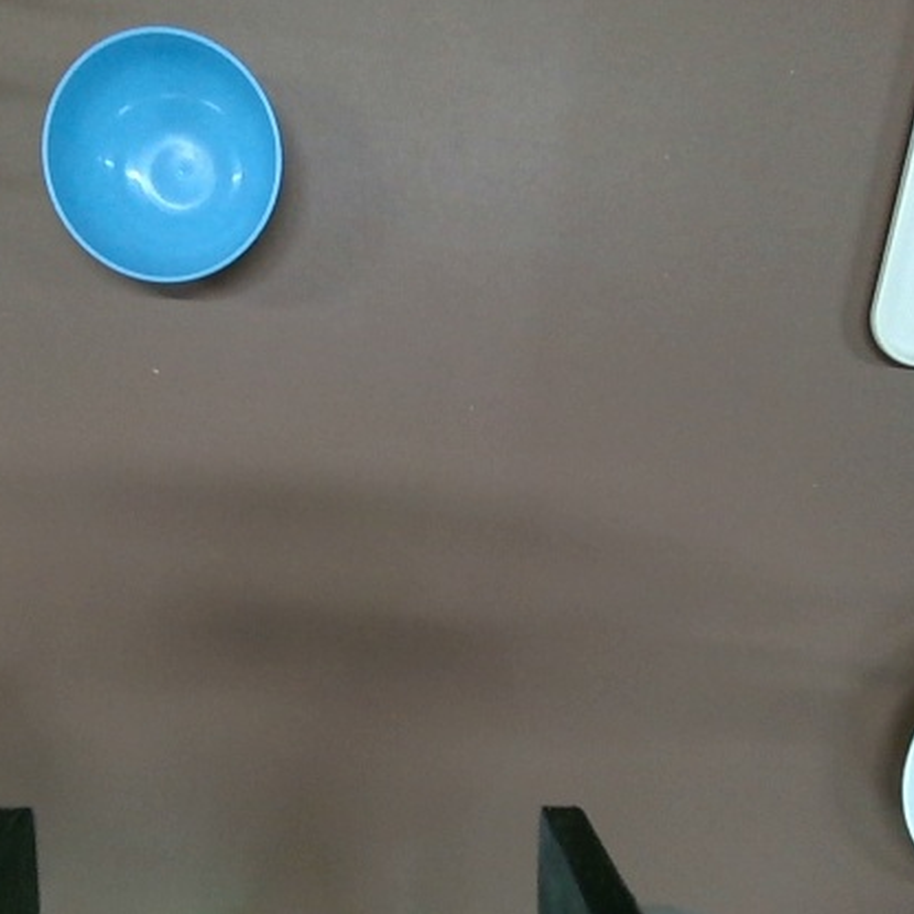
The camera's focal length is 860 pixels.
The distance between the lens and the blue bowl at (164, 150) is 513 mm.
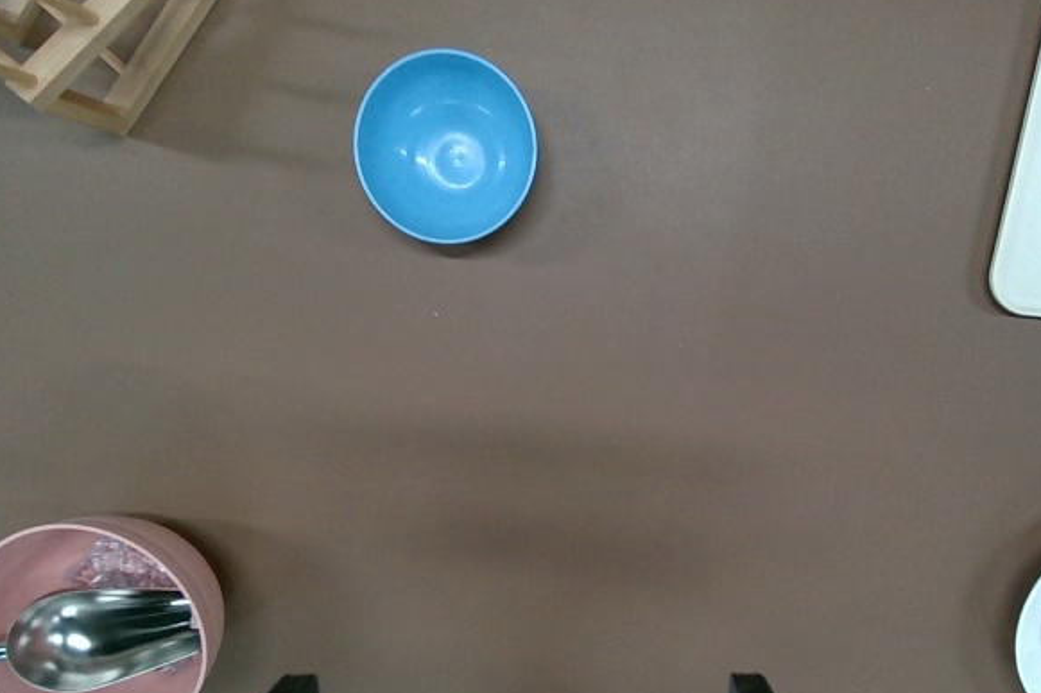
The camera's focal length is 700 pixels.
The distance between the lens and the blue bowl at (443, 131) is 540 mm.
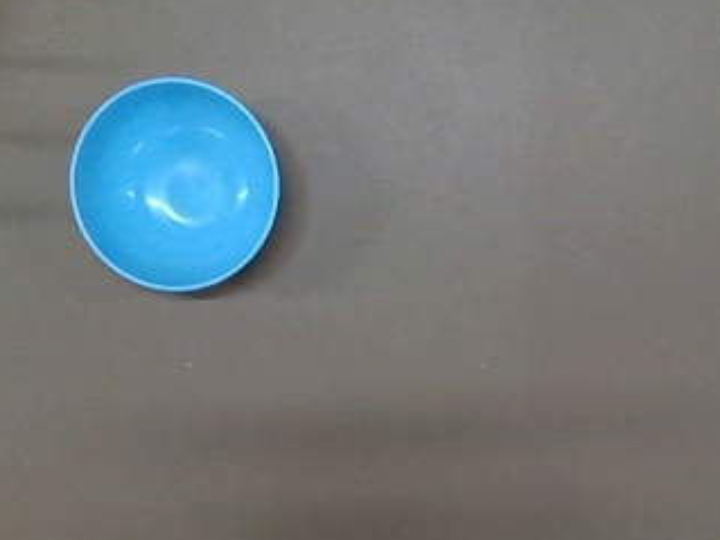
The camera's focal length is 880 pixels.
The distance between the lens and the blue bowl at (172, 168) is 595 mm.
